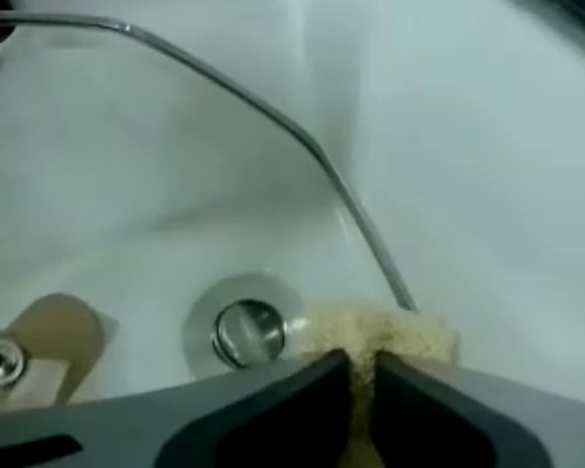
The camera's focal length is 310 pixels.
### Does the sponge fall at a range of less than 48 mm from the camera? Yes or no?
no

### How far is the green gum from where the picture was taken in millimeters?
I can't find the green gum in this picture.

